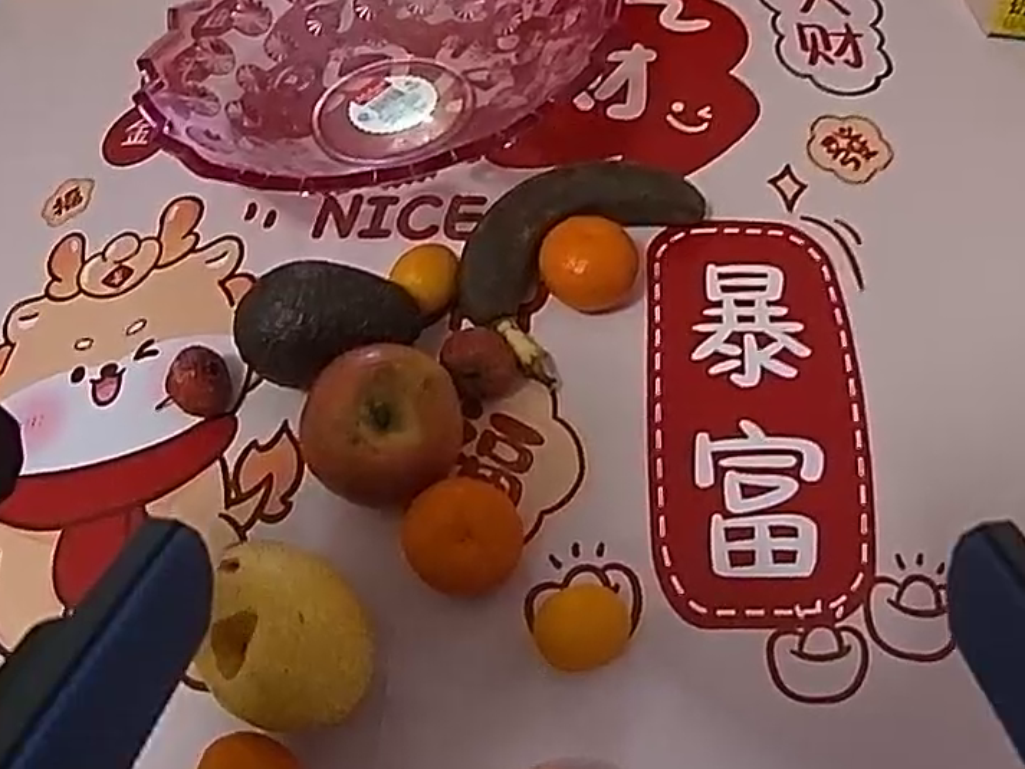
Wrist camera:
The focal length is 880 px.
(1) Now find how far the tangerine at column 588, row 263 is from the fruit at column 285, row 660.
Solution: 21.3 cm
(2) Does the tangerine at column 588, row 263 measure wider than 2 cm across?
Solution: yes
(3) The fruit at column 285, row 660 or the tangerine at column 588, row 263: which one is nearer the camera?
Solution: the fruit
